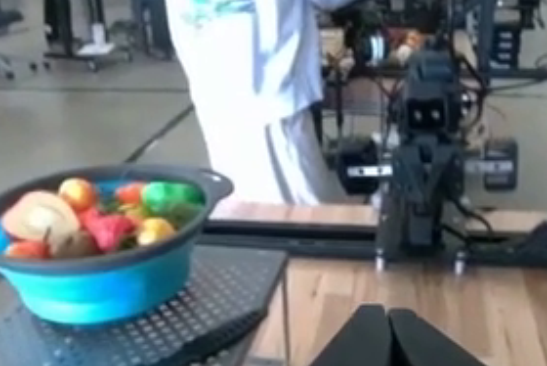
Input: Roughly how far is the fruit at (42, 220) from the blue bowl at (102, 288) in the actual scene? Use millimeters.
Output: 89 mm
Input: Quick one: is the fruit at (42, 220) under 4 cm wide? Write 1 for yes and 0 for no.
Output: 0
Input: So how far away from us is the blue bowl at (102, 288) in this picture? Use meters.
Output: 0.479 m
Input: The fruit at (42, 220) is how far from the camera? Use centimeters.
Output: 51.5 cm
